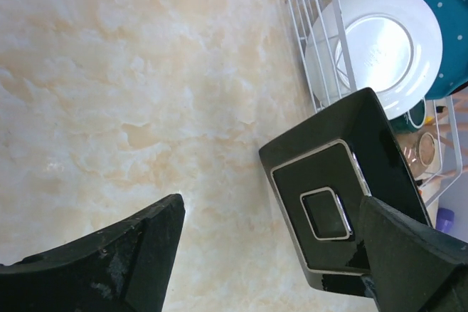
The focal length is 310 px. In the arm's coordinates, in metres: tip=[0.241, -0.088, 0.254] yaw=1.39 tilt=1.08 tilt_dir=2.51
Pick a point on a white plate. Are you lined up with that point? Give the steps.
White plate: pixel (391, 25)
Where the gripper would land, going straight down: (130, 190)
Offset right in the image: about 0.299 m
Offset up in the image: about 0.227 m
Image right, in the arm's axes = (cos(yaw), sin(yaw)) = (cos(1.39), sin(1.39)) = (0.180, 0.984)
Image up, in the arm's axes = (-sin(yaw), cos(yaw)) = (-0.984, 0.180)
Move = offset right * image right + offset up * image up = 0.299 * (0.180, 0.984) + 0.227 * (-0.984, 0.180) = (-0.170, 0.335) m
Goal = tip + move = (0.241, -0.088) + (-0.170, 0.335) = (0.071, 0.247) m
Length of the move = sqrt((-0.170)^2 + 0.335^2) = 0.376 m
Lined up (within 0.02 m)? 0.376 >= 0.02, so no
